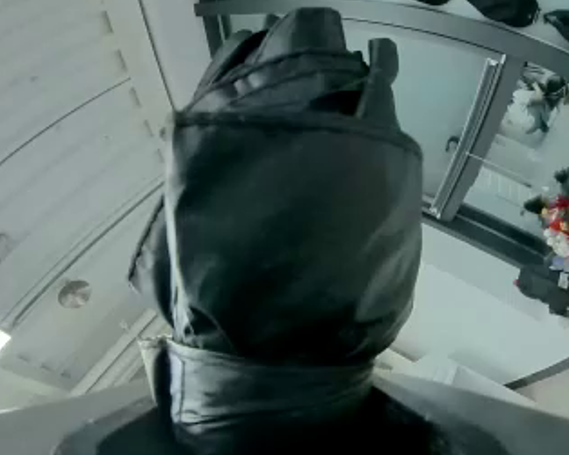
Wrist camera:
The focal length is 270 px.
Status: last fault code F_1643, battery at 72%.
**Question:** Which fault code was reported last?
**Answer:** F_1643

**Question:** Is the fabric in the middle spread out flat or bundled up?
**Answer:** Bundled up

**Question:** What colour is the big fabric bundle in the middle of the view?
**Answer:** The big fabric bundle is black.

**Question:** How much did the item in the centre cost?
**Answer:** I can't tell what it cost from a photo.

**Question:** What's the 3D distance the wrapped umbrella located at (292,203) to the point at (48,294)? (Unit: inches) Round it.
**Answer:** 93

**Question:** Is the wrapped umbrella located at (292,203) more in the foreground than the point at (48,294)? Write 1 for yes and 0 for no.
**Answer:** 1

